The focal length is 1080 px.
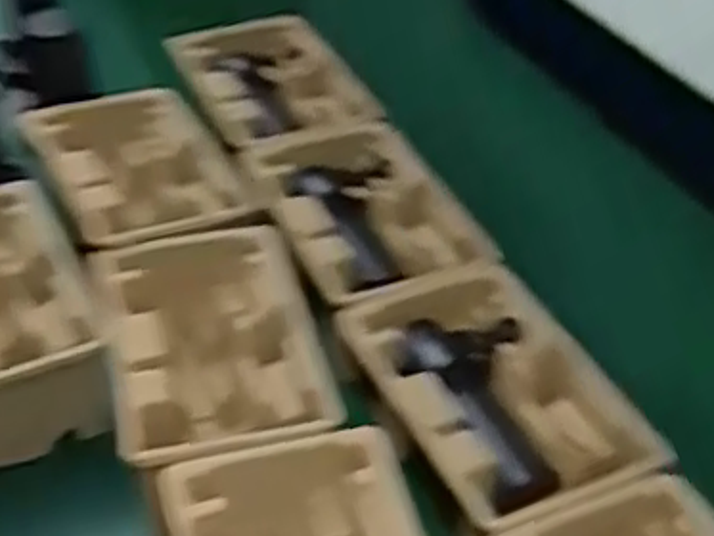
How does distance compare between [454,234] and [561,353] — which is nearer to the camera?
[561,353]

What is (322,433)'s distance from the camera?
72.6 cm

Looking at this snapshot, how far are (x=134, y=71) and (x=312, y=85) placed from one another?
183 millimetres

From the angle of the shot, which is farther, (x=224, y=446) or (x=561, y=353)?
(x=561, y=353)

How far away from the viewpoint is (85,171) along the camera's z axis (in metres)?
0.924

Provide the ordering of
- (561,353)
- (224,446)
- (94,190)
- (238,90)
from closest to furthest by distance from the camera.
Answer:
(224,446) < (561,353) < (94,190) < (238,90)

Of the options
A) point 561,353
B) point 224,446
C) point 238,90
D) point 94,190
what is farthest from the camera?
point 238,90

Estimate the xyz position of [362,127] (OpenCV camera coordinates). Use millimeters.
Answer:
(5, -130, 1001)

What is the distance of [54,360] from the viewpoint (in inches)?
30.01

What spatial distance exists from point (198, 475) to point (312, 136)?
15.70 inches

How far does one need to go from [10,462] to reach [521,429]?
38.0 centimetres

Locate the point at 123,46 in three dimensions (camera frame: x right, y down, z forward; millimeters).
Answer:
(-230, -218, 1060)

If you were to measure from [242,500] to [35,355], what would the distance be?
18.8 cm

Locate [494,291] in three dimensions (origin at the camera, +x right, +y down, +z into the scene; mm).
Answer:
(108, 19, 851)

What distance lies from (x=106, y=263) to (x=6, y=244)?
0.398 feet

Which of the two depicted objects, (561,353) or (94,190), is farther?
(94,190)

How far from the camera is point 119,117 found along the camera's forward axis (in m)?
1.015

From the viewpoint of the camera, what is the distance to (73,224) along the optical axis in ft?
2.776

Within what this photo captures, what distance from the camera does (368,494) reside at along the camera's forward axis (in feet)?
2.224

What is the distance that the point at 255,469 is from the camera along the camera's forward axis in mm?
718

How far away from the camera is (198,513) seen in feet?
2.186

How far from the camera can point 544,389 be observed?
0.795 m

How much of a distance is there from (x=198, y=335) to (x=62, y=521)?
224 millimetres
